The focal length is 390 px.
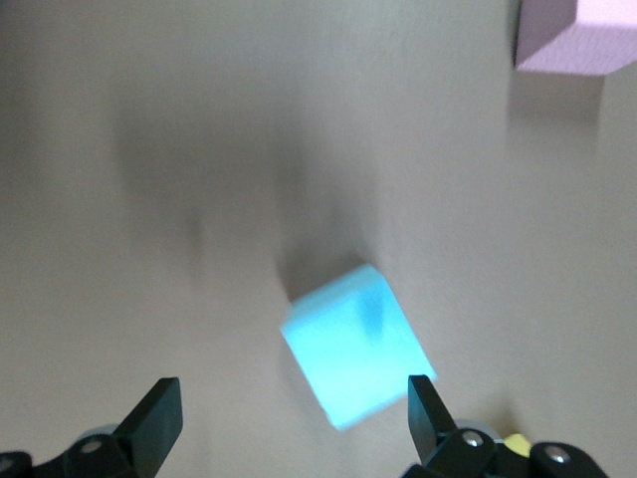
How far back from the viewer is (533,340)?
252mm

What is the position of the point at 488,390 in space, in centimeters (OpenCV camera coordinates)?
(11.1, 9.9, 25.3)

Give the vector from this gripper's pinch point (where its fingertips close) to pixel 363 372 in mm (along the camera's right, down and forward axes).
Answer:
(32, 5, 25)

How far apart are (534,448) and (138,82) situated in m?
0.271

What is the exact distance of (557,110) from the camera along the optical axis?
0.805ft

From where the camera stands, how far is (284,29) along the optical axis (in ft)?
0.790

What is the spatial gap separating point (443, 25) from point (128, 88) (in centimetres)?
20.3

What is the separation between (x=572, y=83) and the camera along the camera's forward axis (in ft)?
0.804

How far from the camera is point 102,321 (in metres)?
0.249

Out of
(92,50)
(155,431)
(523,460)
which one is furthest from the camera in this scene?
(92,50)

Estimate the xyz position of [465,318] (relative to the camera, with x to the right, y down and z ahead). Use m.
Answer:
(0.094, 0.051, 0.251)

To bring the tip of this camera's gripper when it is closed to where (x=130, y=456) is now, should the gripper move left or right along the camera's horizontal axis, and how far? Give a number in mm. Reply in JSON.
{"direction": "left", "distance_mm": 43}

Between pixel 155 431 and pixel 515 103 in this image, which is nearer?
pixel 155 431

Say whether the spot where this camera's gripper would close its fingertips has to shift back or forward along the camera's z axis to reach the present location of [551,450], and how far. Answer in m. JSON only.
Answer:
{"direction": "back", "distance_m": 0.067}

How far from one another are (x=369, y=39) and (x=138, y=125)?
0.156 m

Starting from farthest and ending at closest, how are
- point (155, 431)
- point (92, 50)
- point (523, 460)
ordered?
point (92, 50) > point (155, 431) > point (523, 460)

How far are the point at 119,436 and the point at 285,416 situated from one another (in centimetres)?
15.6

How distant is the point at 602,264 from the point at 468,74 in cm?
15.2

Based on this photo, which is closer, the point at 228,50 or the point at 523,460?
the point at 523,460

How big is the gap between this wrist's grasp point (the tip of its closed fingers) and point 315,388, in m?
0.028

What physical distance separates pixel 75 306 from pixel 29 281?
0.033 m

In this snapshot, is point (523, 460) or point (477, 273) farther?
point (477, 273)

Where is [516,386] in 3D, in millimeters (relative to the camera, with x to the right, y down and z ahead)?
(129, 97, 253)

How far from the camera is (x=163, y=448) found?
13.1 centimetres

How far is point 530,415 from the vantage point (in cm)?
25.4

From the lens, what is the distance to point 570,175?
0.247 m

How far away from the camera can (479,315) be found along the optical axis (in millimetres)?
251
